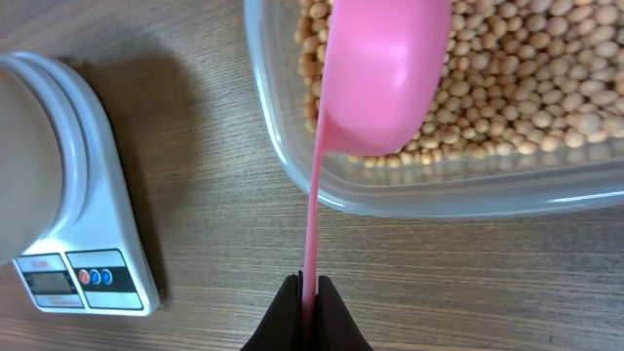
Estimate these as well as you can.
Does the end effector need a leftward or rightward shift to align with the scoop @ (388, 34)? Right for the scoop @ (388, 34).
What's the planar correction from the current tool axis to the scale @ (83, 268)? Go 18.8 centimetres left and 10.8 centimetres down.
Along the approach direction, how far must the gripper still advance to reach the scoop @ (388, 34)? Roughly 2.7 centimetres ahead of the tips.
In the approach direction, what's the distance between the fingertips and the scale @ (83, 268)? Approximately 13.1 centimetres.
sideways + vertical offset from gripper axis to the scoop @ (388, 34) It's 2.3 centimetres right and 7.0 centimetres up in the gripper's frame.
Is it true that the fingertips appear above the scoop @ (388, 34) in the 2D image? No.
